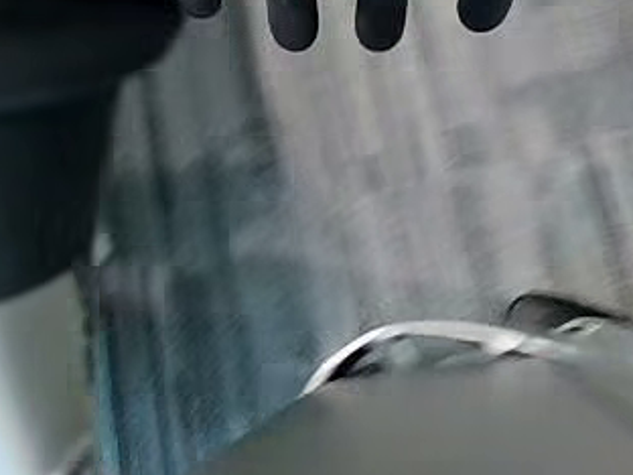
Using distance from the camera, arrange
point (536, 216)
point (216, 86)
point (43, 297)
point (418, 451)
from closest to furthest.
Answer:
1. point (43, 297)
2. point (418, 451)
3. point (536, 216)
4. point (216, 86)

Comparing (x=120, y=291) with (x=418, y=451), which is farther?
(x=120, y=291)

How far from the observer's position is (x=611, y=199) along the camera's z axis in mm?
561

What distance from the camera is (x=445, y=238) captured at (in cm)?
60.7

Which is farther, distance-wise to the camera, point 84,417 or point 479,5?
point 479,5

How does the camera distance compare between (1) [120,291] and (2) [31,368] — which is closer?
(2) [31,368]

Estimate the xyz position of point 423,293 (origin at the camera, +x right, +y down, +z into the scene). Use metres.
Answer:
(0.106, 0.055, 0.610)

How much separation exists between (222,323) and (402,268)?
8.30 inches

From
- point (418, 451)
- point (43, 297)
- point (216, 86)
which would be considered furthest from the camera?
point (216, 86)

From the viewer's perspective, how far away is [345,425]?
14.4 cm

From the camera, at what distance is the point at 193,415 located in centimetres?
69.0

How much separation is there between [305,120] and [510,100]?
0.22 m

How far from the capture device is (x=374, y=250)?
630 mm

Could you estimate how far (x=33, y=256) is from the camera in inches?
2.59

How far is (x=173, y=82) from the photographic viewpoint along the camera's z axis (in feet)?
2.43

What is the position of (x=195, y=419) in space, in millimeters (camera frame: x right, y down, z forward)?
(-130, 196, 688)

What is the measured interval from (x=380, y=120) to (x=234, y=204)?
190mm

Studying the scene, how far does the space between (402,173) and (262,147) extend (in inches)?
6.55

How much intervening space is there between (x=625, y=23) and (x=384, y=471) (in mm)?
586

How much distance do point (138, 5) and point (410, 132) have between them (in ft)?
1.94

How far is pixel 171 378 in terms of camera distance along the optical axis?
2.306 ft

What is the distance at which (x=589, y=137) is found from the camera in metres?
0.57

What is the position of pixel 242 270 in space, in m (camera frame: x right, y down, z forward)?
(-0.081, 0.036, 0.684)
